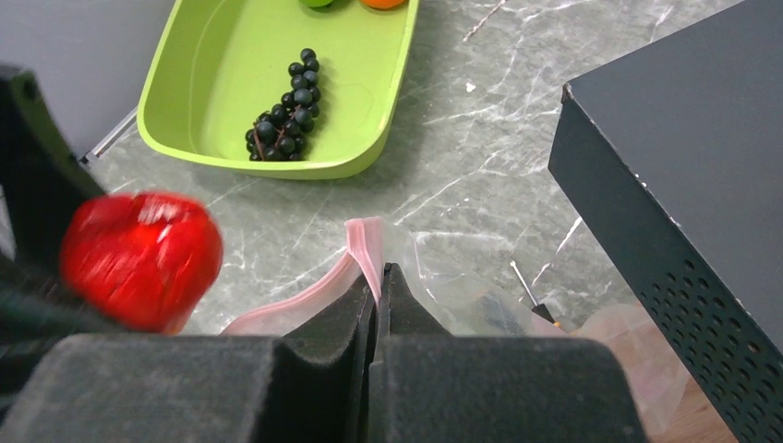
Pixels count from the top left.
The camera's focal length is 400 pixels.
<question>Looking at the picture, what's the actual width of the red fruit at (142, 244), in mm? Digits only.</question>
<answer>60</answer>
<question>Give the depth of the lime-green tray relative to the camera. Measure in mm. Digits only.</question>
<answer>524</answer>
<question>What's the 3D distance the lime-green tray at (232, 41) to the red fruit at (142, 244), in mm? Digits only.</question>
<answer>458</answer>
